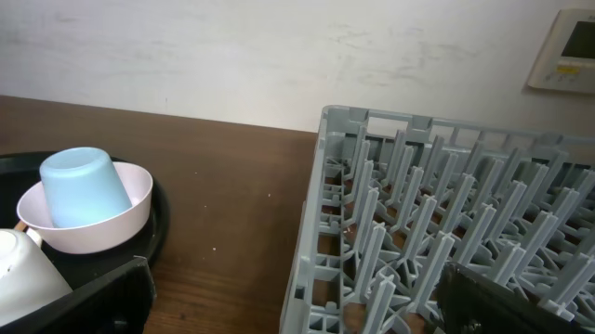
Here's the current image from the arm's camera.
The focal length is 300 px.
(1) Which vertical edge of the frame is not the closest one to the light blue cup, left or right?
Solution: Right.
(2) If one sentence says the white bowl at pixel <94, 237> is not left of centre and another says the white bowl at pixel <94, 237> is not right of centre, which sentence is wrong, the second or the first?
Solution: The first.
